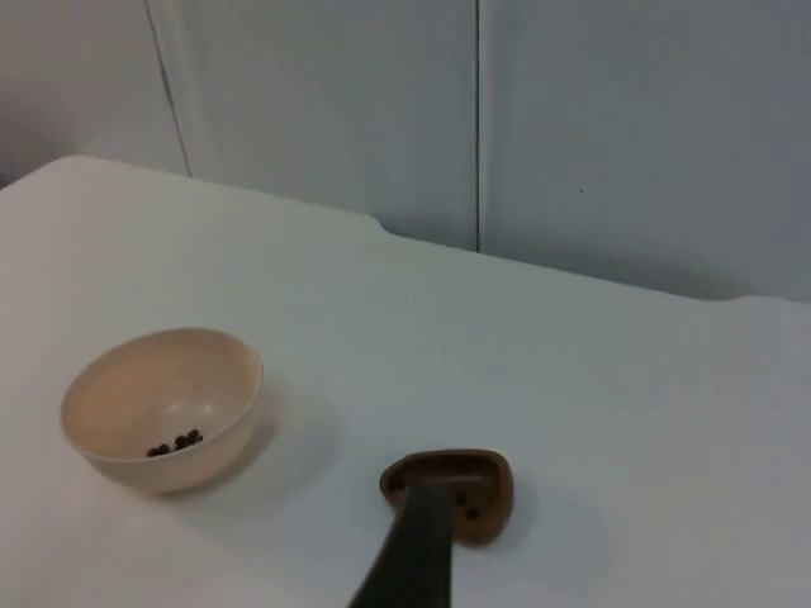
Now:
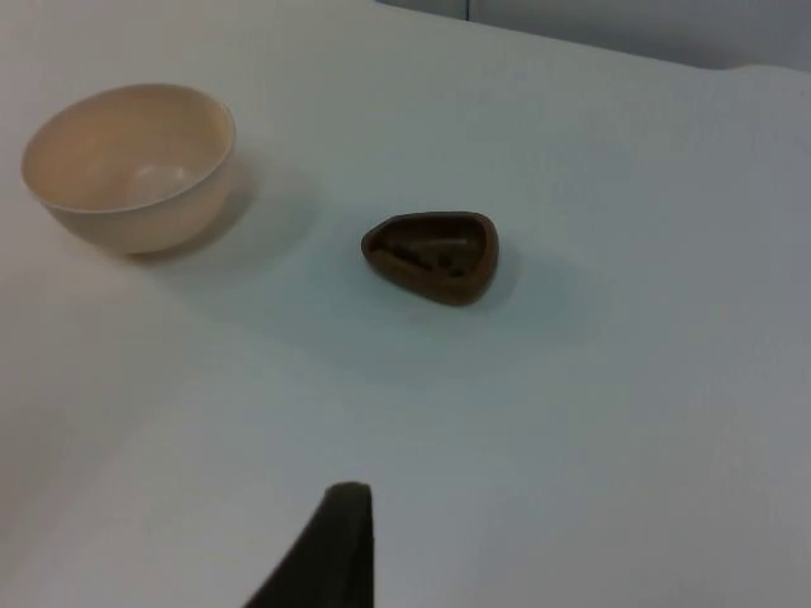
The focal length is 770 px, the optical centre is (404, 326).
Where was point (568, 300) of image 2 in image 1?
[583, 541]
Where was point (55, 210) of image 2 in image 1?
[90, 459]
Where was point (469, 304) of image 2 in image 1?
[486, 545]
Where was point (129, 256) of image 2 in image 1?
[156, 494]
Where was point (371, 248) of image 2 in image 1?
[390, 487]
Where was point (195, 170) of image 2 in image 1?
[223, 404]
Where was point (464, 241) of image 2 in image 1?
[478, 477]
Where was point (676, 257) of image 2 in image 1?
[686, 494]
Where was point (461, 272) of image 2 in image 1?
[478, 511]
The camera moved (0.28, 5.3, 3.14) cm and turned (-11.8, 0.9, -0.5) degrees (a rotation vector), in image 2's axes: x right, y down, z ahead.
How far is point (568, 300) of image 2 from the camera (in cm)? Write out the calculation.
Same point in image 1: (583, 541)
Lens distortion: small
Corrected for the turn = (583, 541) rotated by (11.8, -0.9, 0.5) degrees = (563, 378)
Disparity in y = 378 - 300 = 78 px
Pixels from centre = 378 - 326 = 52 px
Depth = (focal length * move down - pixels from centre * move ahead) / disparity = (770 * 5.3 - 52 * 3.14) / 78 = (4081 - 163.28) / 78 = 3917.72 / 78 = 50.2 cm
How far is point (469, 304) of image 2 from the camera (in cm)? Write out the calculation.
Same point in image 1: (486, 545)
Lens distortion: small
Corrected for the turn = (486, 545) rotated by (11.8, -0.9, 0.5) degrees = (470, 381)
Disparity in y = 381 - 304 = 77 px
Pixels from centre = 381 - 326 = 55 px
Depth = (focal length * move down - pixels from centre * move ahead) / disparity = (770 * 5.3 - 55 * 3.14) / 77 = (4081 - 172.7) / 77 = 3908.3 / 77 = 50.8 cm
